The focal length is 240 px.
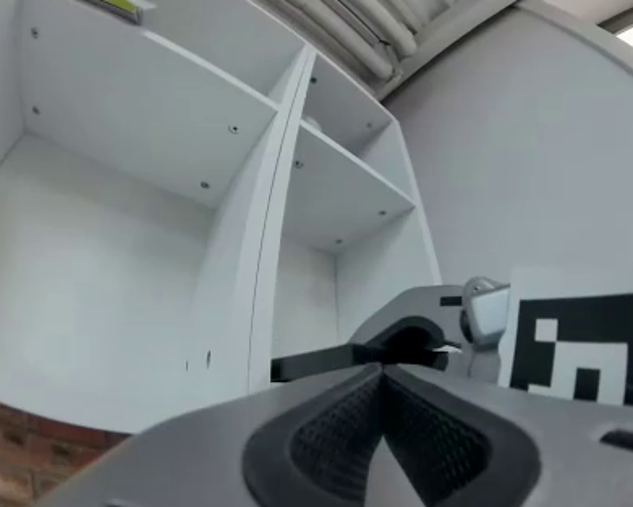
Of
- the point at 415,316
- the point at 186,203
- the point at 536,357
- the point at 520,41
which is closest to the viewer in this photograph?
the point at 536,357

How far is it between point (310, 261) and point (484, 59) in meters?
1.197

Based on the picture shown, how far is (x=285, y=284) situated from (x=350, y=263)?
0.147 metres

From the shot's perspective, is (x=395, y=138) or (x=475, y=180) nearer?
(x=395, y=138)

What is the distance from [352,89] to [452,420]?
0.635 metres

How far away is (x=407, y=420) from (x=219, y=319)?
0.158 metres

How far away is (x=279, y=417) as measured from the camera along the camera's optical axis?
6.9 cm

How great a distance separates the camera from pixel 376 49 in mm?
1149

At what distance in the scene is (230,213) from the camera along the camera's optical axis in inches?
11.33

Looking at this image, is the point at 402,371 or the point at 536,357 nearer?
the point at 536,357

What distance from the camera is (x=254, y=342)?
6.42 inches

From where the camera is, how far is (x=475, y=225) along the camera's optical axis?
0.636 m

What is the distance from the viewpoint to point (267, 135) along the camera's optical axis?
0.268 metres

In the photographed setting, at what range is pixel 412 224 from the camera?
16.35 inches

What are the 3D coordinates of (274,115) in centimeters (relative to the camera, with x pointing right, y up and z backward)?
(-5.8, 16.8, -28.6)

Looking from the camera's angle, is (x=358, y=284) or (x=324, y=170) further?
(x=358, y=284)

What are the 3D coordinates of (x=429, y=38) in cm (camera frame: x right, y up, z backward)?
(51.7, 114.6, -92.9)

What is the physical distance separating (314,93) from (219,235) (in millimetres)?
430

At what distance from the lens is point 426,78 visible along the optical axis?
41.52 inches

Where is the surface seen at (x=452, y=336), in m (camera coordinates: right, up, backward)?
(0.077, -0.050, -0.123)

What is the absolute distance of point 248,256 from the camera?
0.188 metres

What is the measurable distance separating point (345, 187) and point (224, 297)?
26.9cm

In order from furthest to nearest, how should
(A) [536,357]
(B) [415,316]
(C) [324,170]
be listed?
1. (C) [324,170]
2. (B) [415,316]
3. (A) [536,357]
